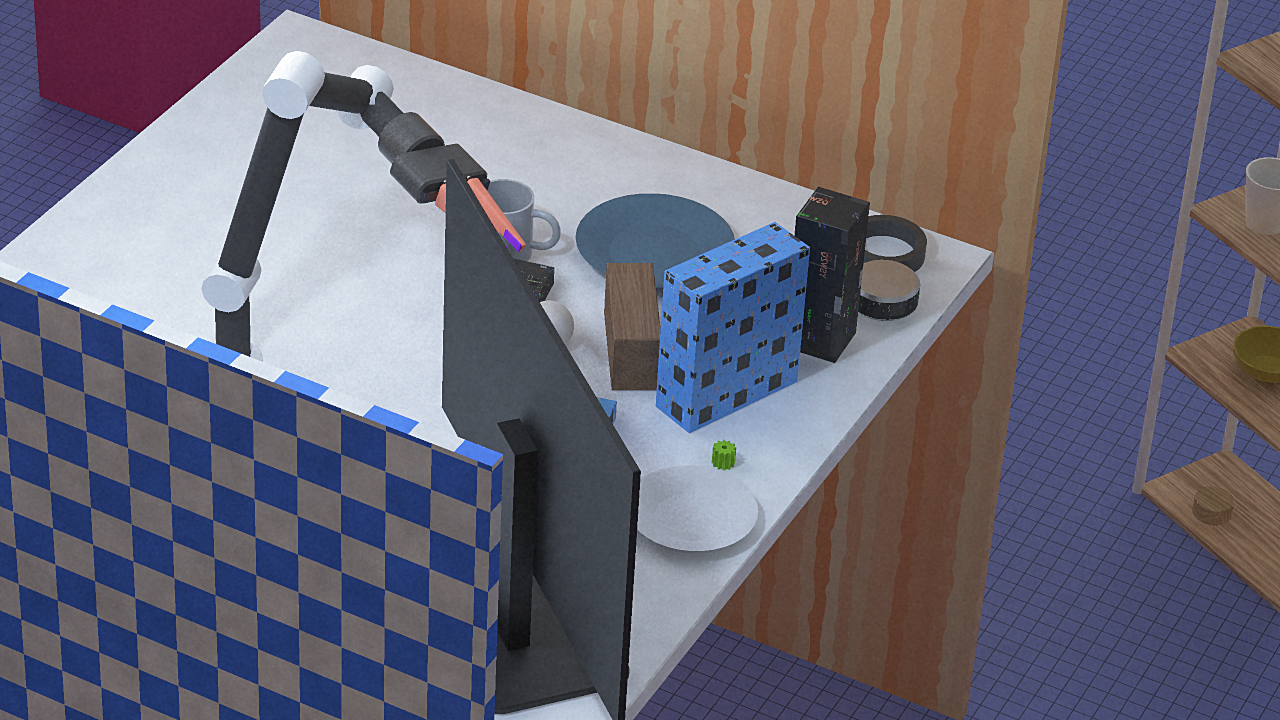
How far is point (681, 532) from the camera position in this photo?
4056mm

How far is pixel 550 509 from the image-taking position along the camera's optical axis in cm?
372.6

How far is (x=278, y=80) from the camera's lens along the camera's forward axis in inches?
154.73

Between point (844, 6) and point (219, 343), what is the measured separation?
36.27 inches

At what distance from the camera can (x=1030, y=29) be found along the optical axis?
14.531ft

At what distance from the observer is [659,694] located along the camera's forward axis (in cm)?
512.9

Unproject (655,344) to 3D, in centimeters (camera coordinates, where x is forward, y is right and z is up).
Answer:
(421.8, 1.8, 1.8)

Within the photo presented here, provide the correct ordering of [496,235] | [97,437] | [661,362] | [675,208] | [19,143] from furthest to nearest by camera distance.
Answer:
[19,143] > [675,208] > [661,362] > [496,235] > [97,437]

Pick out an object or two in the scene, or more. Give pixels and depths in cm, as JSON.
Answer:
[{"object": "monitor", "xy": [544, 475], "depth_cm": 372.3}, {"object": "plate", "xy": [650, 232], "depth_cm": 450.2}]

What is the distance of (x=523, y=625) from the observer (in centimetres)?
386.6

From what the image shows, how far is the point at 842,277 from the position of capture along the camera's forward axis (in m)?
4.24

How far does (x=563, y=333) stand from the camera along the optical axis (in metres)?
4.28

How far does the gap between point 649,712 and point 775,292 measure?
3.613 feet

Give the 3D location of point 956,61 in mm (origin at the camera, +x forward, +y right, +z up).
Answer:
(4508, 391, 369)

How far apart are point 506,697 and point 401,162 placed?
2.080 feet

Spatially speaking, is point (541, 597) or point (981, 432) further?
point (981, 432)

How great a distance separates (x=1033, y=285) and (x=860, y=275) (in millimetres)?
1674

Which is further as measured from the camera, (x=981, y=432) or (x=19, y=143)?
(x=19, y=143)
